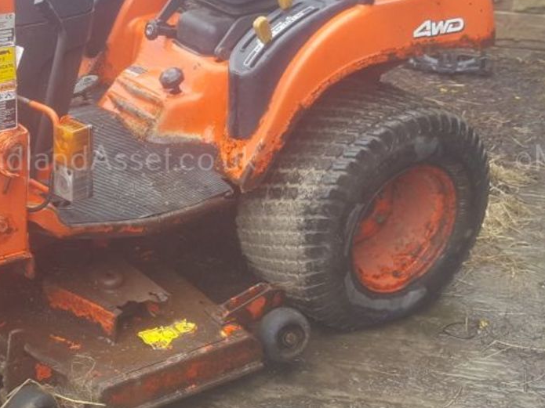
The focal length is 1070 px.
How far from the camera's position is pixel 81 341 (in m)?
3.22

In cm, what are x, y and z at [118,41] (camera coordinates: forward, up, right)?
(417, 64, -61)

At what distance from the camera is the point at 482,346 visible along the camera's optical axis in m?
3.94

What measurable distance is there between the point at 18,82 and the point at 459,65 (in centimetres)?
406

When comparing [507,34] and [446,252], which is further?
[507,34]

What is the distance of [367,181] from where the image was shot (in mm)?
3618

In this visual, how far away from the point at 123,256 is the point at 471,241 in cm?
129

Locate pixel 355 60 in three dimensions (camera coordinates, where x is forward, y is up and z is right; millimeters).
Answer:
(3622, 478, 271)

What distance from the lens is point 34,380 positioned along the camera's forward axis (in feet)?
10.1

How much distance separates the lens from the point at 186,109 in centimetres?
371

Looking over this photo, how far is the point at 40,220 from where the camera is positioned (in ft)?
10.4

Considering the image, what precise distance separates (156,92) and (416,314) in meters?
1.26

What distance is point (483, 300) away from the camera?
13.9 feet

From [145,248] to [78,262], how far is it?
1.53ft

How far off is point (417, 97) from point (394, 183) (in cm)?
32

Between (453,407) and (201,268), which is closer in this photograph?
(453,407)

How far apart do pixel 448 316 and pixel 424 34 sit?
3.48 feet

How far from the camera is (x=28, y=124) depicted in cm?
318

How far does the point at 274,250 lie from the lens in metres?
3.61

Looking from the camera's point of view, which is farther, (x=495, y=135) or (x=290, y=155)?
(x=495, y=135)

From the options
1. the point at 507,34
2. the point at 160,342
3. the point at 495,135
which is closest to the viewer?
the point at 160,342

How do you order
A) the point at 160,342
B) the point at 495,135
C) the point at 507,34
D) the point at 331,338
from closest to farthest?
1. the point at 160,342
2. the point at 331,338
3. the point at 495,135
4. the point at 507,34

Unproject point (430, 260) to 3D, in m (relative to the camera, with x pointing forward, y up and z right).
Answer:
(4.04, -0.20, 0.56)
